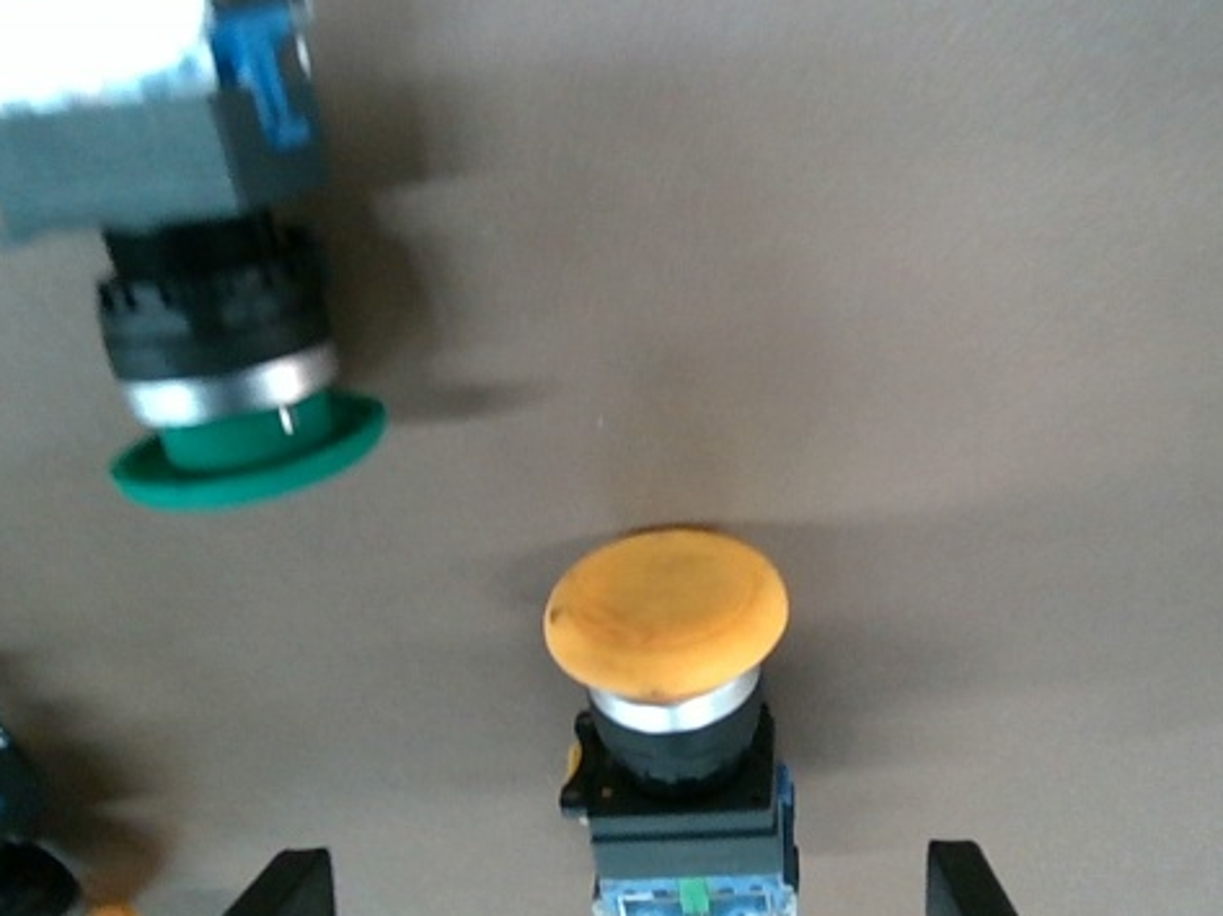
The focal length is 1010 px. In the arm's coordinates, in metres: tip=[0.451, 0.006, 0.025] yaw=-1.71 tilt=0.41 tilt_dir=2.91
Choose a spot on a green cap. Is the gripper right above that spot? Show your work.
Green cap: at (254, 456)
Spot straight below the gripper: (642, 832)
Offset right in the image ≈ -0.051 m
Offset up in the image ≈ 0.072 m
Image right, in the arm's axes = (cos(yaw), sin(yaw)) = (cos(-1.71), sin(-1.71)) = (-0.139, -0.990)
Image up, in the arm's axes = (-sin(yaw), cos(yaw)) = (0.990, -0.139)
Move = offset right · image right + offset up · image up = -0.051 · (-0.139, -0.990) + 0.072 · (0.990, -0.139) = (0.078, 0.040) m
Goal = tip + move = (0.451, 0.006) + (0.078, 0.040) = (0.529, 0.046) m
Length of the move = √(0.078² + 0.040²) = 0.088 m
Lined up (within 0.02 m)? 0.088 ≥ 0.02, so no
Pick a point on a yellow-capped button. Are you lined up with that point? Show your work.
Yellow-capped button: at (660, 617)
Spot straight below the gripper: (642, 832)
Offset right in the image ≈ 0.004 m
Offset up in the image ≈ 0.042 m
Image right, in the arm's axes = (cos(yaw), sin(yaw)) = (cos(-1.71), sin(-1.71)) = (-0.139, -0.990)
Image up, in the arm's axes = (-sin(yaw), cos(yaw)) = (0.990, -0.139)
Move = offset right · image right + offset up · image up = 0.004 · (-0.139, -0.990) + 0.042 · (0.990, -0.139) = (0.041, -0.010) m
Goal = tip + move = (0.451, 0.006) + (0.041, -0.010) = (0.492, -0.004) m
Length of the move = √(0.041² + (-0.010)²) = 0.042 m
Lined up (within 0.02 m)? 0.042 ≥ 0.02, so no
